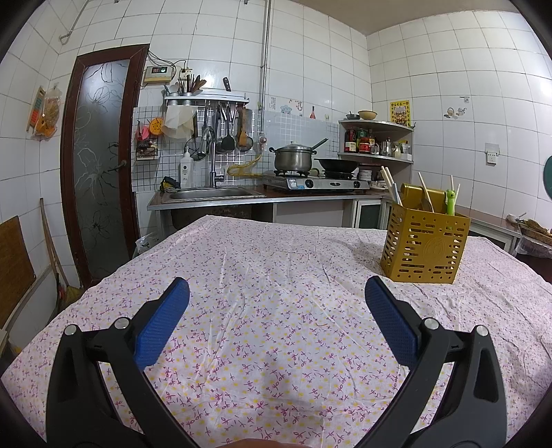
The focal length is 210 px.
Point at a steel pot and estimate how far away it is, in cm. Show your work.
Location: (292, 158)
Edges: (298, 144), (301, 171)
Size in pixels = sqrt((301 - 298)^2 + (171 - 144)^2) = 27 px
True size: about 17.4 cm
Depth = focal length * true size / size in pixels = 210 * 17.4 / 27 = 135.3 cm
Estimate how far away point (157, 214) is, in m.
0.830
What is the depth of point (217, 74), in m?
1.274
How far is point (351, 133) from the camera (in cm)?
182.9
